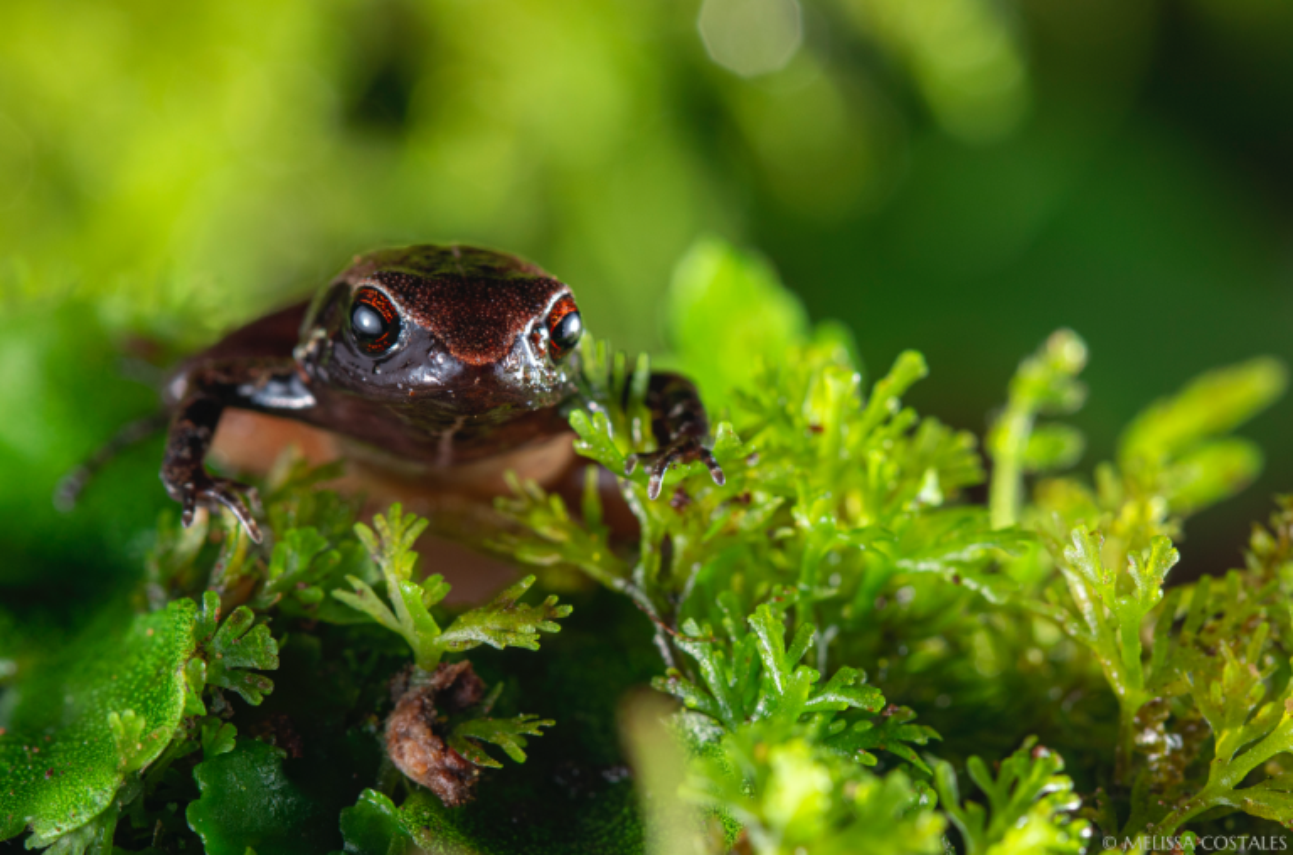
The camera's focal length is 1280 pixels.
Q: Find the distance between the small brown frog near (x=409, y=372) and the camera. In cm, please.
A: 3.6
